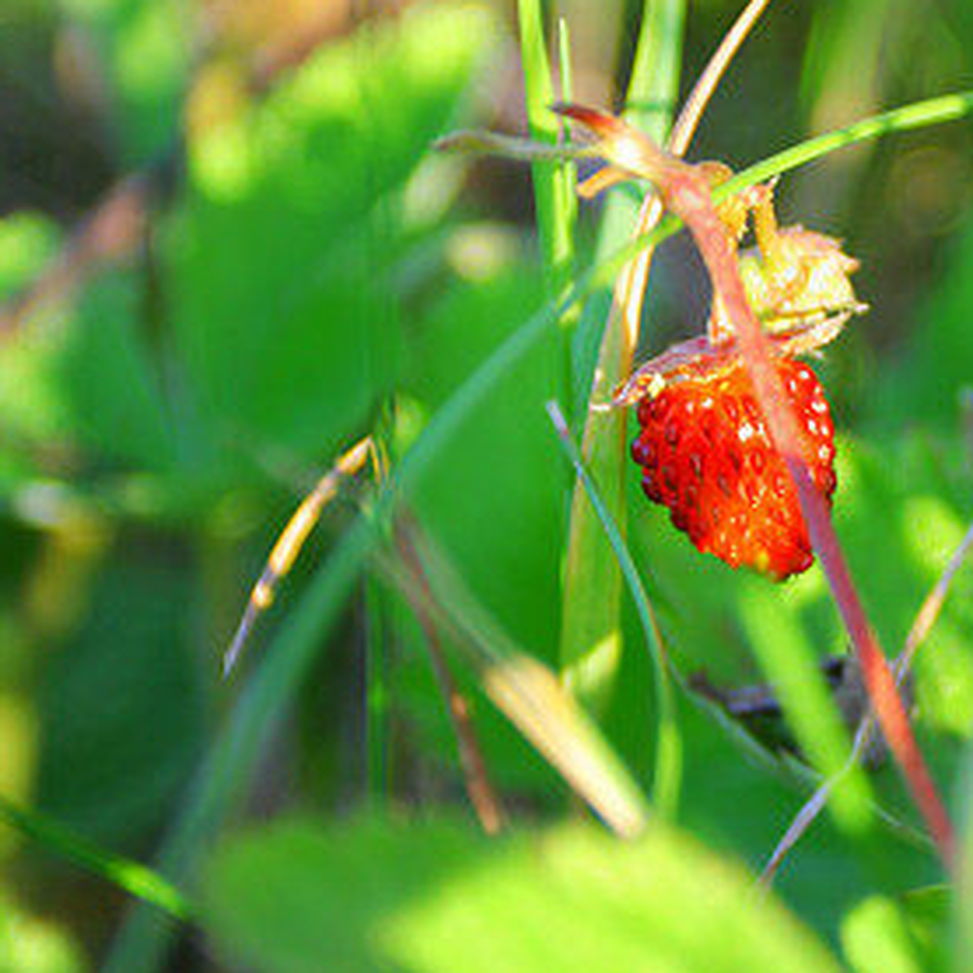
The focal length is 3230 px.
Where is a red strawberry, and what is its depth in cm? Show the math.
Pixel: (733, 463)
Edges: (687, 369), (792, 575)
Size in pixels = √((792 - 687)² + (575 - 369)²) = 231 px
True size ≈ 1.2 cm
Depth = focal length · true size / size in pixels = 3230 · 1.2 / 231 = 16.8 cm
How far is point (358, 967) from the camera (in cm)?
12.6
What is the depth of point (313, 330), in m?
0.252
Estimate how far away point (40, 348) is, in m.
0.255
